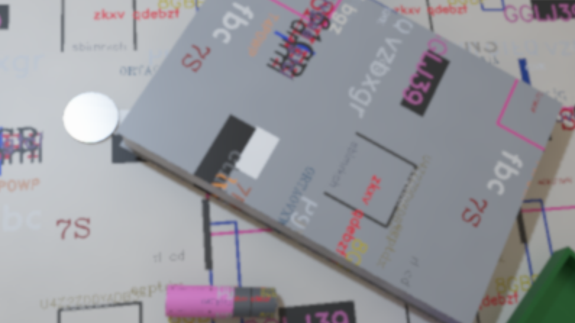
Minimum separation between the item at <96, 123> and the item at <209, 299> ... 7.9 centimetres
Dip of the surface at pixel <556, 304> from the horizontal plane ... 0 degrees
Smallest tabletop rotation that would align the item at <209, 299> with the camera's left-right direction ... 2 degrees
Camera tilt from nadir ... 17 degrees
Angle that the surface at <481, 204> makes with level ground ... 0 degrees
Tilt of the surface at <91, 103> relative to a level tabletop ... 0 degrees
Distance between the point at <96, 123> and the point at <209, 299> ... 10.4 centimetres
